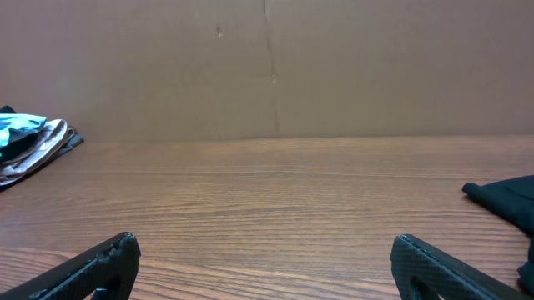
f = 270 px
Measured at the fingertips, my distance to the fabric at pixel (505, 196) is 42cm.
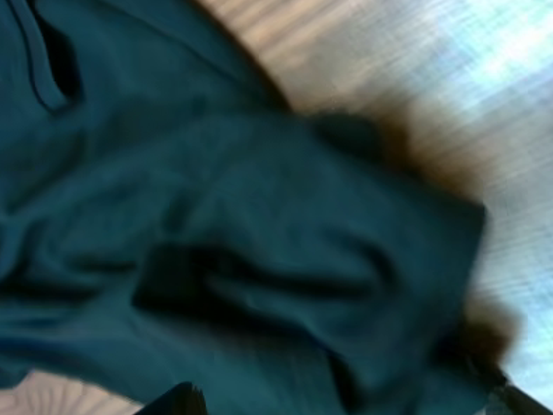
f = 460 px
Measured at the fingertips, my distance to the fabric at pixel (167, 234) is 16cm.
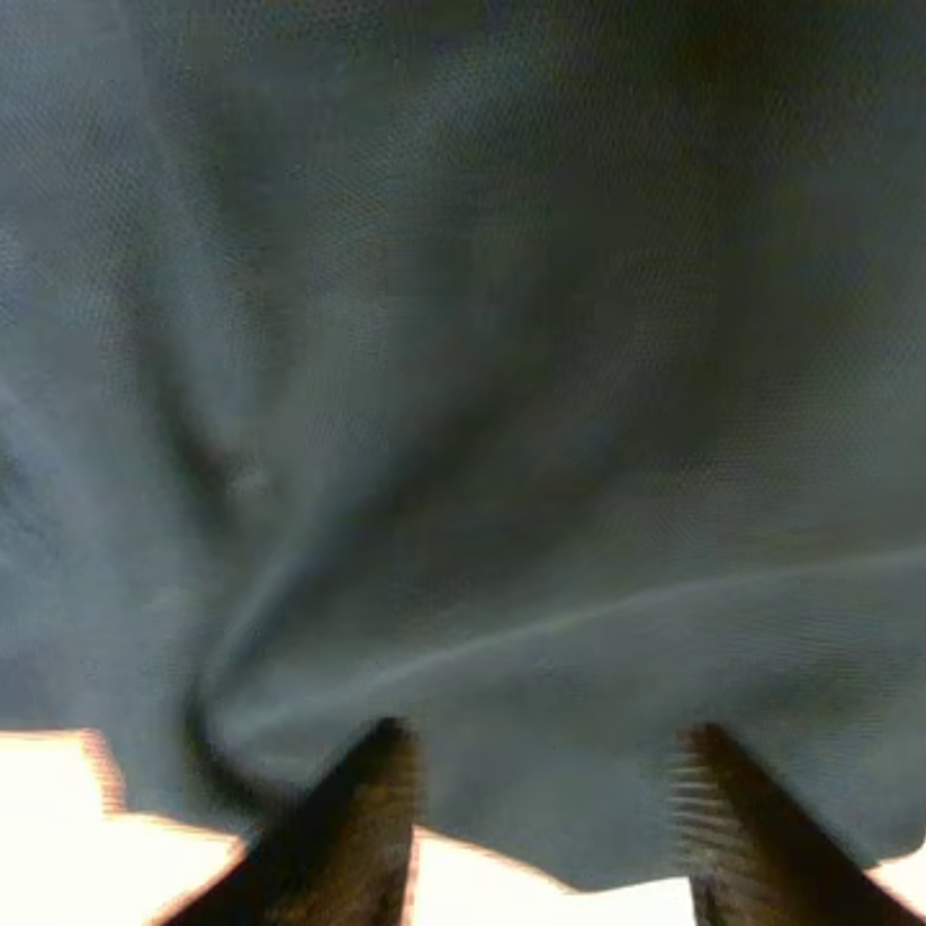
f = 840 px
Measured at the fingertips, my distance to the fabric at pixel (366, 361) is 8cm.
